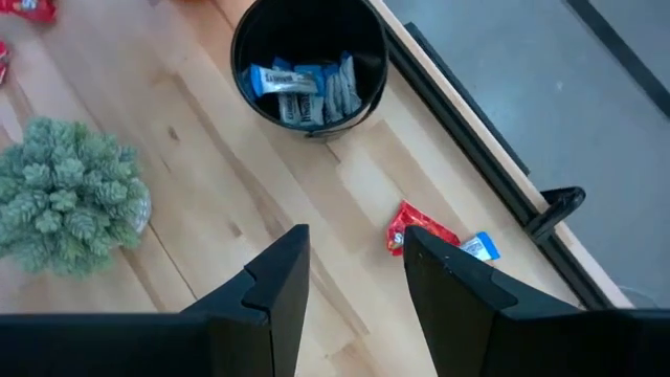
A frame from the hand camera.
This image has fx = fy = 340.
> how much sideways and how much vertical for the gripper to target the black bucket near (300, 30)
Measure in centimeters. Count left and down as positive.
(4.7, -8.5)
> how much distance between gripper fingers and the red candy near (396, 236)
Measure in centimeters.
28.2
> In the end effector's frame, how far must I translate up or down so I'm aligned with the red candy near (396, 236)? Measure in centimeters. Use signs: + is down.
13.1
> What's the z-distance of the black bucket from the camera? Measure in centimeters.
37.9
